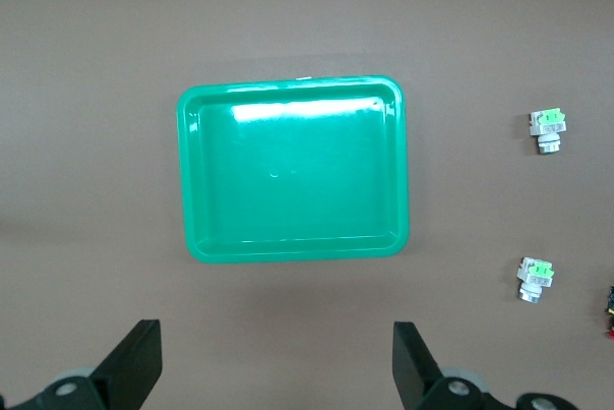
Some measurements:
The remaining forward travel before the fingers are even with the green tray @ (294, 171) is 18 inches.
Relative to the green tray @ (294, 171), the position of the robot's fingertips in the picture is lower.
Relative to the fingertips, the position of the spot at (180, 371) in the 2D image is lower.
